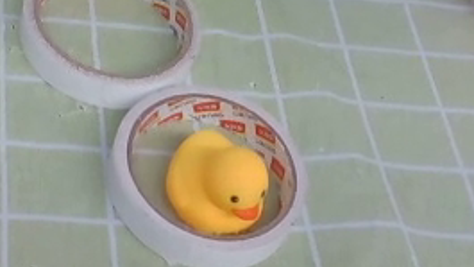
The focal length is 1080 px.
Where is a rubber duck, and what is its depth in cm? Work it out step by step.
Pixel: (217, 178)
Endpoints: (170, 160), (262, 212)
Size in pixels = √((262 - 170)² + (212 - 160)²) = 106 px
True size ≈ 4.9 cm
Distance from the camera = focal length · true size / size in pixels = 1080 · 4.9 / 106 = 49.9 cm
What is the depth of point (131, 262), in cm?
47.8
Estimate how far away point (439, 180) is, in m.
0.555
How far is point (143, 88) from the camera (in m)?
0.531
